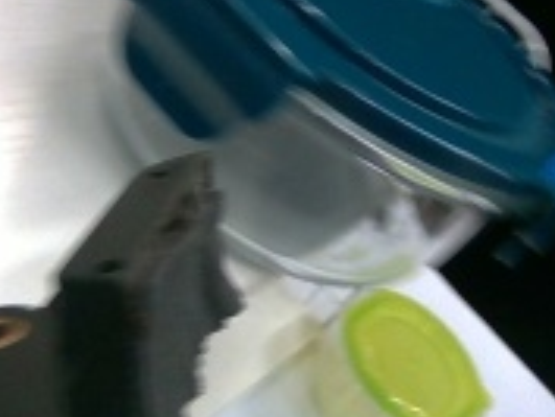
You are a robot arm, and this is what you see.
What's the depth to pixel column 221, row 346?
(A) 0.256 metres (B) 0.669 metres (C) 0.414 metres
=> (C)
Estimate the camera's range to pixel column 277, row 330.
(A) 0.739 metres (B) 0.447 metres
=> (B)
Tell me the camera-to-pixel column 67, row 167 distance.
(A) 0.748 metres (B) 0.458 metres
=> (B)
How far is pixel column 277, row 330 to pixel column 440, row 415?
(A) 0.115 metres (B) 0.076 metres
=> (A)
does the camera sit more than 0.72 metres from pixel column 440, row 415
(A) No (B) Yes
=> (A)
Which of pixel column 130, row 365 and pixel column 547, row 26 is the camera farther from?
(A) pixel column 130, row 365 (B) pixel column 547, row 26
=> (B)
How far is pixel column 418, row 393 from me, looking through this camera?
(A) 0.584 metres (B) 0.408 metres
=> (B)
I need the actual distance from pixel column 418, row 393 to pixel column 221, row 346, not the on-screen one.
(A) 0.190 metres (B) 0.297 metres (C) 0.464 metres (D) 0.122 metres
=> (D)
